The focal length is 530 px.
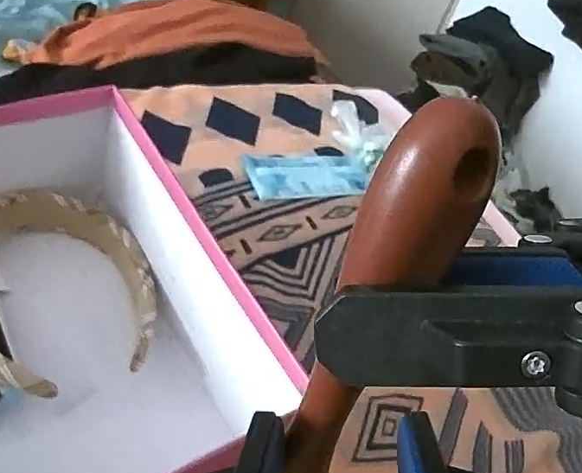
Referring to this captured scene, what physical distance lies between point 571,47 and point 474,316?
1.62 metres

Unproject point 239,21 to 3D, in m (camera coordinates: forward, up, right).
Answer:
(0.807, 0.347, -0.088)

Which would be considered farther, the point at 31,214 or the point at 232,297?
the point at 31,214

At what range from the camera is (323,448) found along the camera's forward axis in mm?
112

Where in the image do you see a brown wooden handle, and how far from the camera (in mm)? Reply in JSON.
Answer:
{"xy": [429, 194], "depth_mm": 88}

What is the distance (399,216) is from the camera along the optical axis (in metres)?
0.09

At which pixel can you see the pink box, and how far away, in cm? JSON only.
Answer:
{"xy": [68, 433], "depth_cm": 26.7}

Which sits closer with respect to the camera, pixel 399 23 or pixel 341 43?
pixel 399 23

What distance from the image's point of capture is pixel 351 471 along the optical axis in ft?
0.99

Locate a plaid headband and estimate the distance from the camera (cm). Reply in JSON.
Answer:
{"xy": [41, 213], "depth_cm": 34.3}

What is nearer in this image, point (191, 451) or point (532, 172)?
point (191, 451)

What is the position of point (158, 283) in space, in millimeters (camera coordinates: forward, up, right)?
(335, -29, -85)

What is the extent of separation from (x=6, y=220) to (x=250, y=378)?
0.21 meters

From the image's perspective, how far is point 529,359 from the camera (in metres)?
0.07

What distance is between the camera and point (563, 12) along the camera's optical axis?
1.29 m

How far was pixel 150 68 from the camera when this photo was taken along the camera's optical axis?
698 millimetres

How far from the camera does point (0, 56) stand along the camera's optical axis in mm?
735

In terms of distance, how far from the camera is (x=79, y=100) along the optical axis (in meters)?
0.31

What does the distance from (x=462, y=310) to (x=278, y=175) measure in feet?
1.31

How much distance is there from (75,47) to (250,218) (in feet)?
1.66
